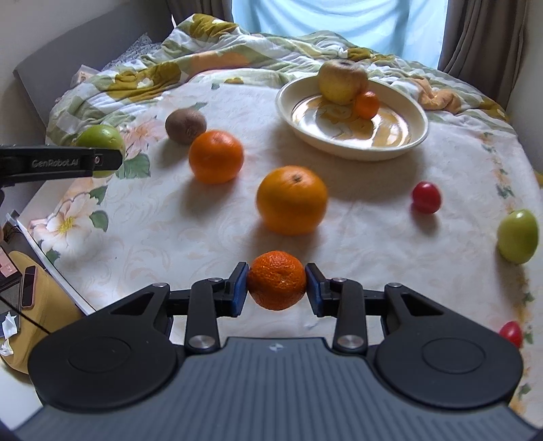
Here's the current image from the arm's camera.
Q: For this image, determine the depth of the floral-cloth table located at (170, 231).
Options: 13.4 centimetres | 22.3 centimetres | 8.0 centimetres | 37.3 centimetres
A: 22.3 centimetres
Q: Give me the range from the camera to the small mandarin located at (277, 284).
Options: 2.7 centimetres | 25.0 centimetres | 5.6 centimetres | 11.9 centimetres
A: 11.9 centimetres
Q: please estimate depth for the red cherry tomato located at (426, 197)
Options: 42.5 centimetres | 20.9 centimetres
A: 20.9 centimetres
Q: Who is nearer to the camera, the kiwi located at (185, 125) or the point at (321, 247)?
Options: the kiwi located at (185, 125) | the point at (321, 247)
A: the point at (321, 247)
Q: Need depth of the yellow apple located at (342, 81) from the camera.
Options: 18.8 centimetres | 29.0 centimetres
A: 29.0 centimetres
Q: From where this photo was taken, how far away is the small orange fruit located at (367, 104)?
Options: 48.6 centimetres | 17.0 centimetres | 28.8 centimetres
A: 28.8 centimetres
